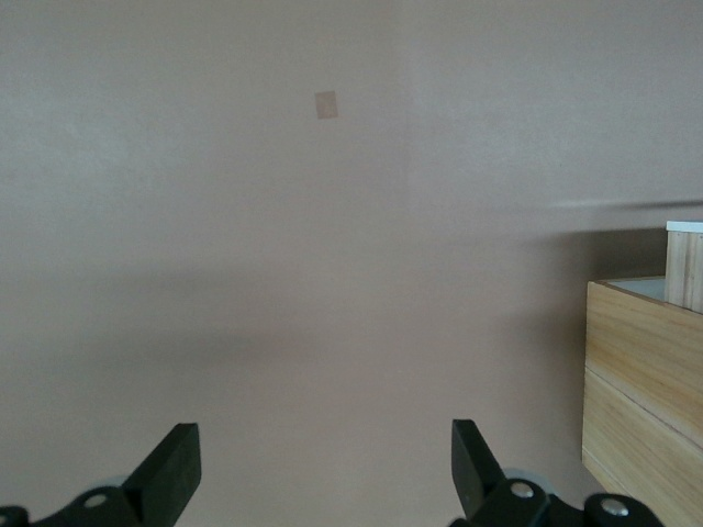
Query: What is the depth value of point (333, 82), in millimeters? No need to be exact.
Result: 492
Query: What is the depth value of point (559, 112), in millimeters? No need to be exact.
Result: 503
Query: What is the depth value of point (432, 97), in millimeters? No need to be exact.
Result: 497
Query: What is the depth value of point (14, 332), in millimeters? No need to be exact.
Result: 535
